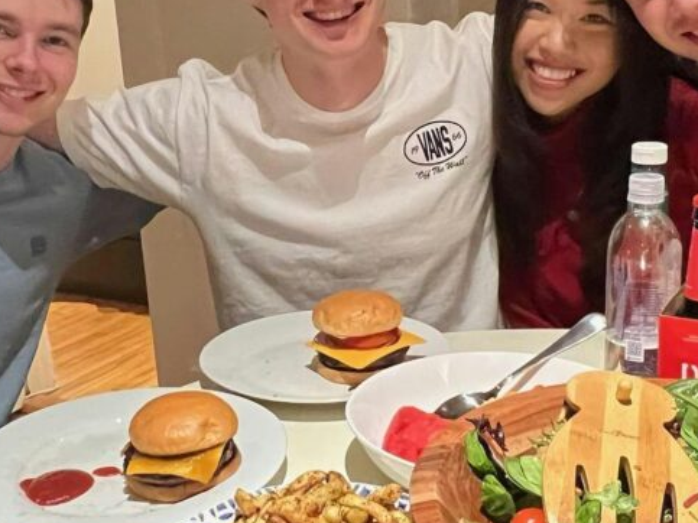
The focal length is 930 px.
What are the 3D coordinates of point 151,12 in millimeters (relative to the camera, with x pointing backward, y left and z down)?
(-2771, 599, -755)

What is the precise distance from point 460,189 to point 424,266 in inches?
6.3

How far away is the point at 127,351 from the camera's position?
164 inches

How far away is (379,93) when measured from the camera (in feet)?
5.74

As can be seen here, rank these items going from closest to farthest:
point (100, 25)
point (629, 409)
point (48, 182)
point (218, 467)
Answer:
point (629, 409)
point (218, 467)
point (48, 182)
point (100, 25)

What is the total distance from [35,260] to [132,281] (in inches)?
130

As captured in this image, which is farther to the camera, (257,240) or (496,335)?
(257,240)

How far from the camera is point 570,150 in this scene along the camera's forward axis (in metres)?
1.79

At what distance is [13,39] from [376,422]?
853 mm

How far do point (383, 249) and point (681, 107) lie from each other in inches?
25.6

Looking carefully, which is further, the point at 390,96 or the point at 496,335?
the point at 390,96

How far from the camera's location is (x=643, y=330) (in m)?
1.23

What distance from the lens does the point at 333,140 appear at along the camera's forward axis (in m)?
1.74

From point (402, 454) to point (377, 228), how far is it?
2.38ft

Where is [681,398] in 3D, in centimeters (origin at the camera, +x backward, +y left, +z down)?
(-94, -33, 13)

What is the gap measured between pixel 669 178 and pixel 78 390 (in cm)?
267

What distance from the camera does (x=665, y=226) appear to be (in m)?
1.20

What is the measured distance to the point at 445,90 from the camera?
5.77 feet

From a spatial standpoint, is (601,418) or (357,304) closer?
(601,418)

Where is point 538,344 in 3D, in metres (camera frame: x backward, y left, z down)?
(-1.43, -0.29, 0.12)

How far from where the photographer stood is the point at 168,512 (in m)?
1.05

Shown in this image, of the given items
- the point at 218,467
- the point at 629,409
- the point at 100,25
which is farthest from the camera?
the point at 100,25

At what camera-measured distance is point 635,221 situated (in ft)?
3.95
